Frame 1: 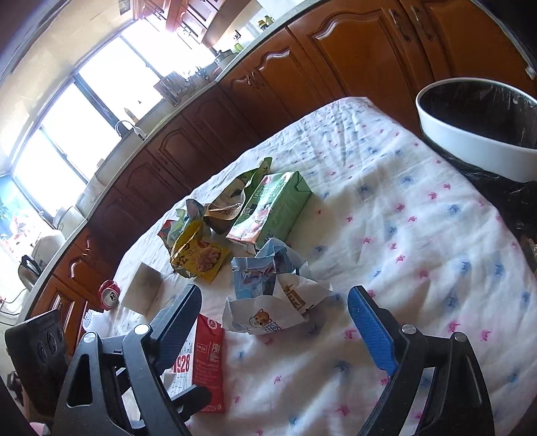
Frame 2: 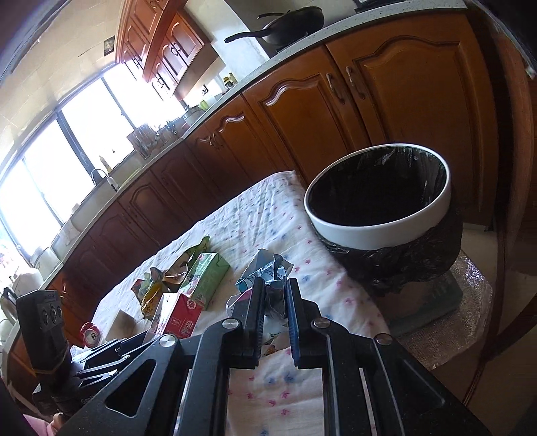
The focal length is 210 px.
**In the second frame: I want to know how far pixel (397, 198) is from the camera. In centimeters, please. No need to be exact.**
29

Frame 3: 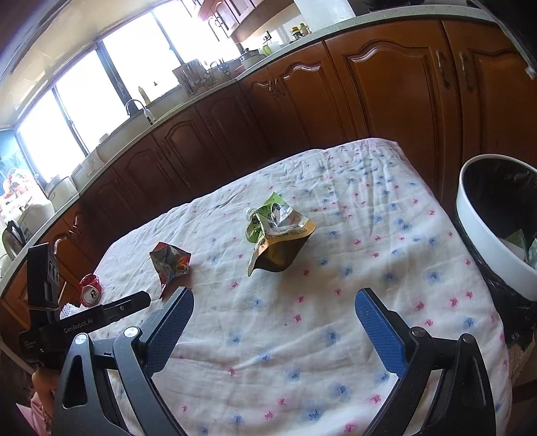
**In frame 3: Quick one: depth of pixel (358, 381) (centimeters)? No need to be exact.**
10

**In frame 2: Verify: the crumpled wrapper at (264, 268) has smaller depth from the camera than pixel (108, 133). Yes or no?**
yes

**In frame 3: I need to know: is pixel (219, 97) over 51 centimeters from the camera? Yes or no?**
yes

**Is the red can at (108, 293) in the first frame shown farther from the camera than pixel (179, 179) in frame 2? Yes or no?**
no

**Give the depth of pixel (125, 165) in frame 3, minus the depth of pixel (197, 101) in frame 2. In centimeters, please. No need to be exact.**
-67

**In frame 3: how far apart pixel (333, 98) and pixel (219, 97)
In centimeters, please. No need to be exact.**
85

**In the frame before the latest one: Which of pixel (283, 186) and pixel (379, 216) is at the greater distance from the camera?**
pixel (283, 186)

